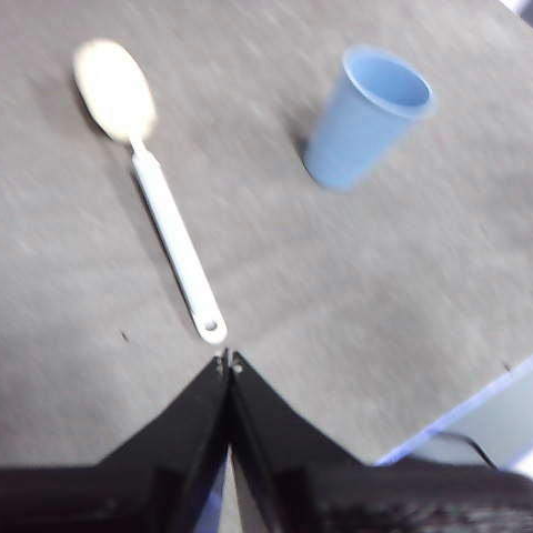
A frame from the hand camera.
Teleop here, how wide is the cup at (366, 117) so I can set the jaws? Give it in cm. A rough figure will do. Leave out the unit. 7
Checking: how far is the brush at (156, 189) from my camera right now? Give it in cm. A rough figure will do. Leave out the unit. 39
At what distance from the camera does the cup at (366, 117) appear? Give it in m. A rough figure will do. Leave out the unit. 0.43
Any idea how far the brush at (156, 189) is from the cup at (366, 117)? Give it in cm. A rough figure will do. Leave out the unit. 19
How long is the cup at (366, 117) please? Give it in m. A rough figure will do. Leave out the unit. 0.13
